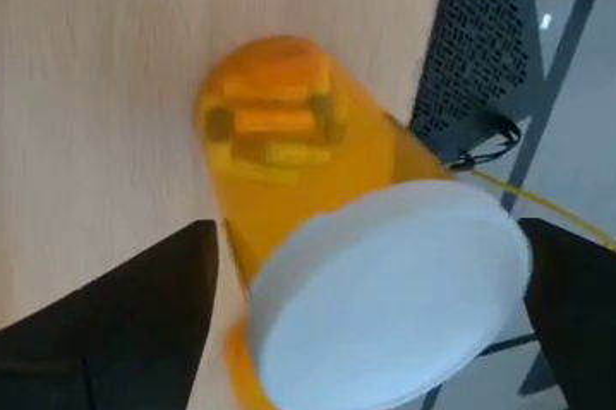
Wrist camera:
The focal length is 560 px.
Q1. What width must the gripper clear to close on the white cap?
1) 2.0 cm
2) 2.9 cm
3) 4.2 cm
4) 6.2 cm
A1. 3

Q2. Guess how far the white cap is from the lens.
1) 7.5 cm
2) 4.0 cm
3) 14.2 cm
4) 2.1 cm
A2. 1

